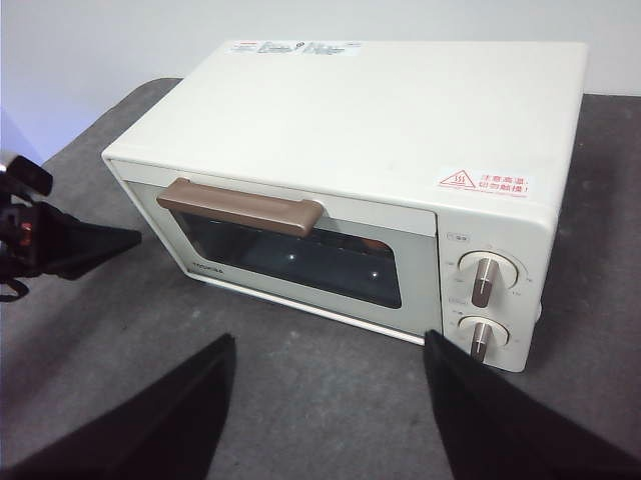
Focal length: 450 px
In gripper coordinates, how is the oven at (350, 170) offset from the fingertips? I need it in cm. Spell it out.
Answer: One centimetre right; zero centimetres up; twenty centimetres forward
